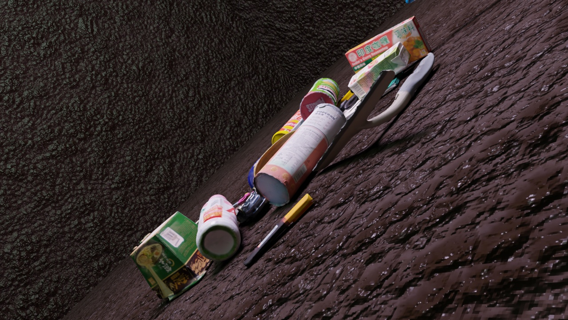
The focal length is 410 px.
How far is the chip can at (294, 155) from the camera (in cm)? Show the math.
Edge pixels: (340, 110), (264, 197)
Actual span across the line of sight ≈ 20.0 cm
Apparent span = √((340 − 264)² + (197 − 110)²) = 116 px
Distance from the camera = focal length × actual span ÷ apparent span = 410 × 20.0 ÷ 116 = 70.7 cm
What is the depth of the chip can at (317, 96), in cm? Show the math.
Edge pixels: (299, 108), (339, 89)
Actual span across the line of sight ≈ 9.9 cm
Apparent span = √((339 − 299)² + (108 − 89)²) = 44 px
Distance from the camera = focal length × actual span ÷ apparent span = 410 × 9.9 ÷ 44 = 92.2 cm
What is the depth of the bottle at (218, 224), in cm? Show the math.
Edge pixels: (218, 194), (218, 261)
Actual span across the line of sight ≈ 11.6 cm
Apparent span = 261 − 194 = 67 px
Distance from the camera = focal length × actual span ÷ apparent span = 410 × 11.6 ÷ 67 = 71.0 cm
